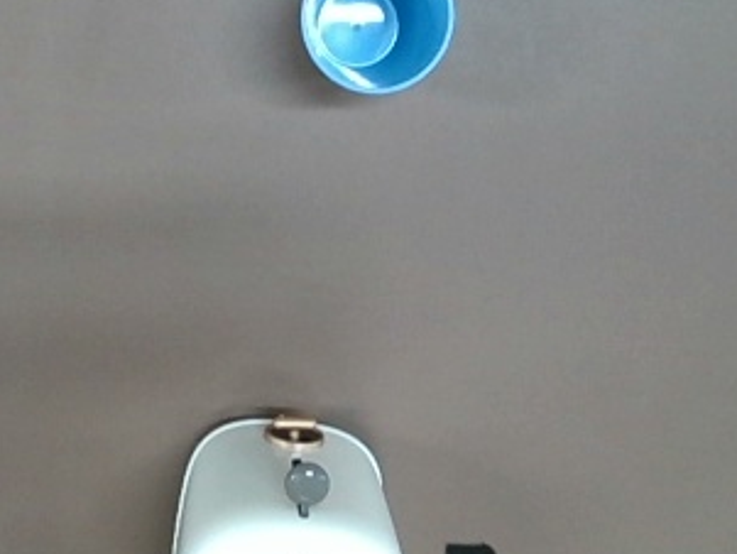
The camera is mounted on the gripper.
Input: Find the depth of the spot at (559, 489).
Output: Approximately 0.69 meters.
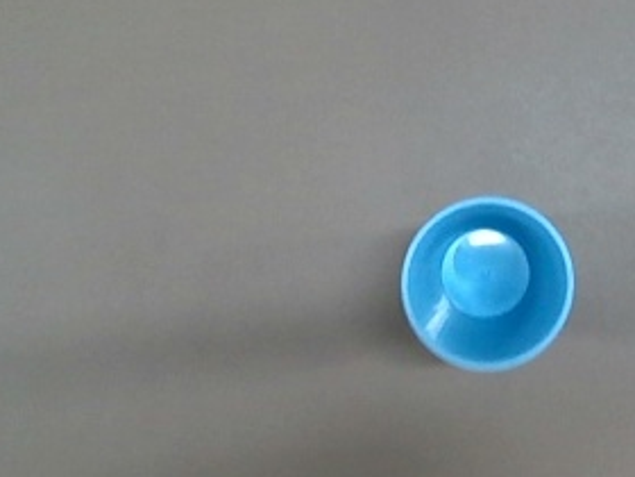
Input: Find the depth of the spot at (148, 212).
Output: Approximately 0.55 meters.
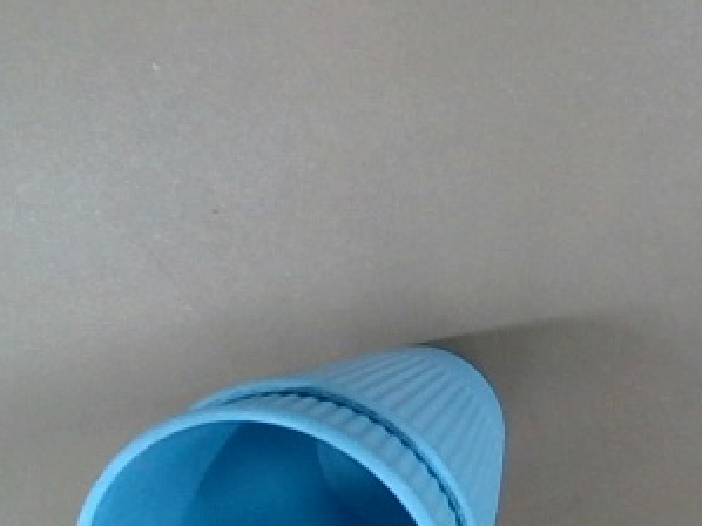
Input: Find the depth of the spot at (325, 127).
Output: Approximately 0.30 meters.
